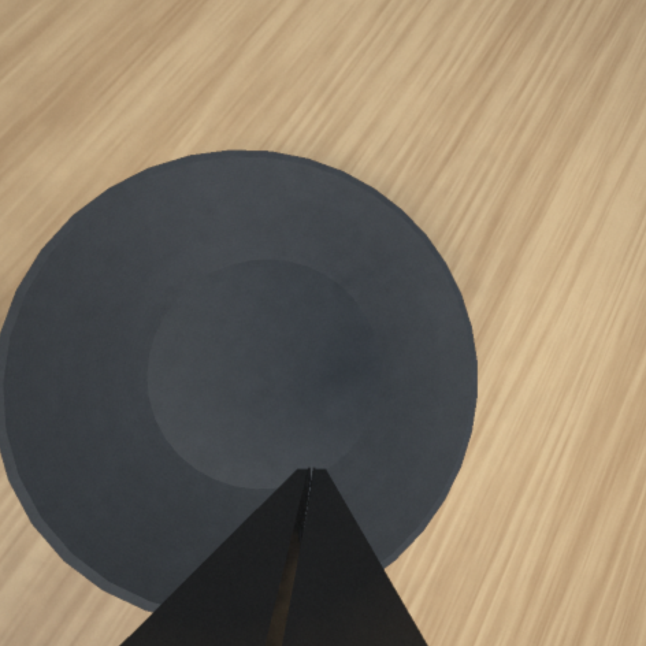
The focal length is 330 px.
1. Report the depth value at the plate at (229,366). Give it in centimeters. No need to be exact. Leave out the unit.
15
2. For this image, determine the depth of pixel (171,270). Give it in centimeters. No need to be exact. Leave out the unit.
15
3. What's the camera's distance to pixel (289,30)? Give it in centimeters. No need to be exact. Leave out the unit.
18
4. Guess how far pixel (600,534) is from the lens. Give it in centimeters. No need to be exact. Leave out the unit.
18
